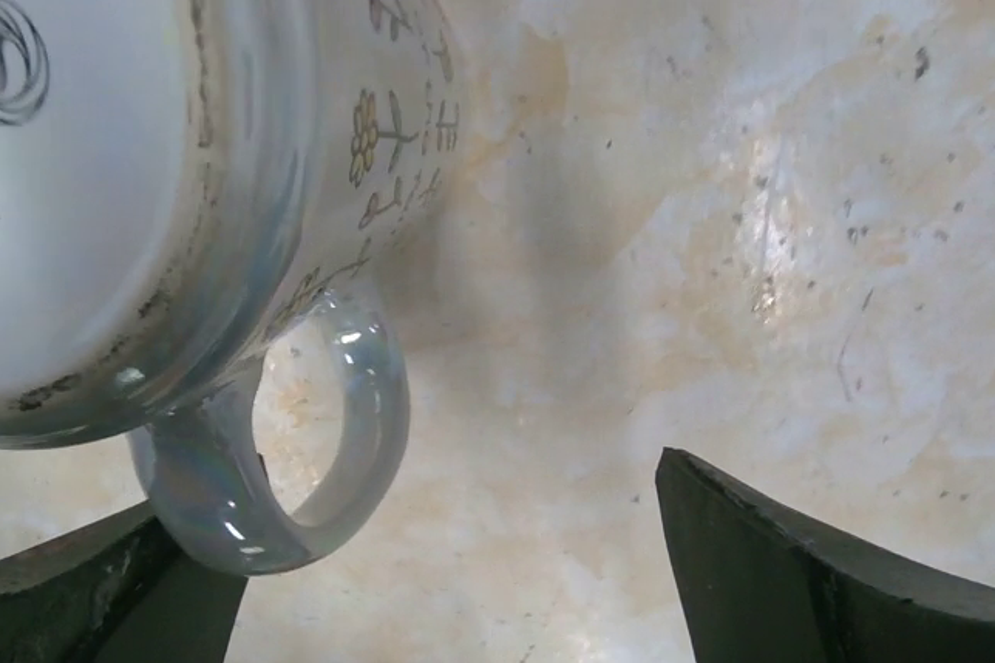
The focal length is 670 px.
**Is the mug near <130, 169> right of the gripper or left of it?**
left

